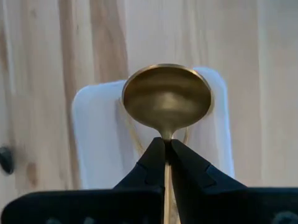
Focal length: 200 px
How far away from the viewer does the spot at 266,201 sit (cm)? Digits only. 3.5
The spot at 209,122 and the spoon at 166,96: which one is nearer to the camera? spoon at 166,96
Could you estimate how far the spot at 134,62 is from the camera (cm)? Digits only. 22.6
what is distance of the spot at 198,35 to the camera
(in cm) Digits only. 20.5
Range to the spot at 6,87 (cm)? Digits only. 28.2
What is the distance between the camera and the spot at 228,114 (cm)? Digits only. 20.3
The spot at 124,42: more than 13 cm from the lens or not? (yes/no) yes
